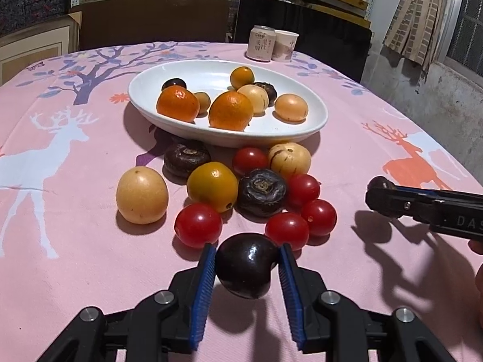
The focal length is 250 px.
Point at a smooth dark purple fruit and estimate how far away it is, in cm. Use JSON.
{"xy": [246, 265], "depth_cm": 11.0}
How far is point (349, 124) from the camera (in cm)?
36.9
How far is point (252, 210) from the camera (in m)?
0.189
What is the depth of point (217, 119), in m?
0.232
